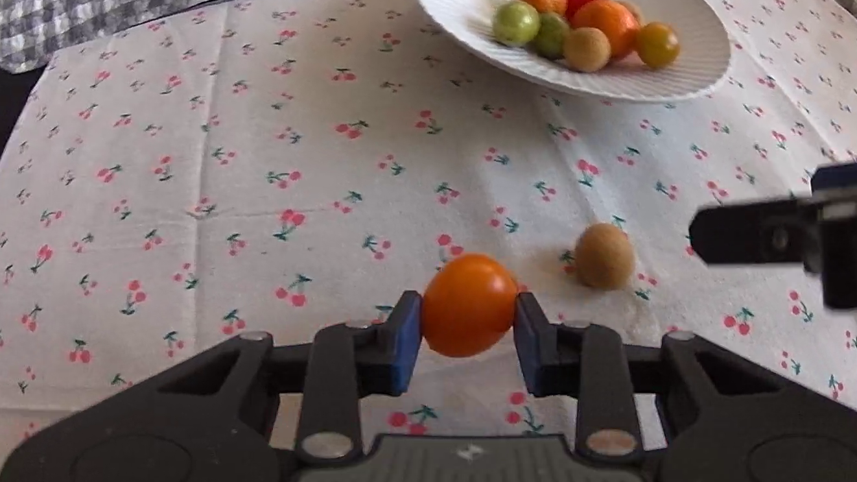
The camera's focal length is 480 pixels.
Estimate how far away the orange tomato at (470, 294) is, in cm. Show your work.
Physical span ≈ 3.4 cm
Edge pixels: (460, 357), (477, 254)
Span in the image = √((477 − 460)² + (357 − 254)²) = 104 px
Depth = focal length × physical span ÷ span in the image = 480 × 3.4 ÷ 104 = 15.7 cm
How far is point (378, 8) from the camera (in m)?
0.334
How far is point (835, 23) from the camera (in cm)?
37.7
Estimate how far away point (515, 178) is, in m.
0.245
